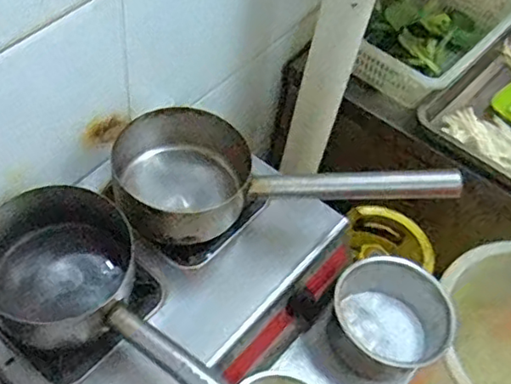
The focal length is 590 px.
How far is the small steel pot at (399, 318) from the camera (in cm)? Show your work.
Opposite edges: (327, 325), (456, 324)
True size ≈ 17.6 cm
Apparent size = √((456 - 327)² + (325 - 324)²) = 129 px
Depth = focal length · true size / apparent size = 590 · 17.6 / 129 = 80.5 cm
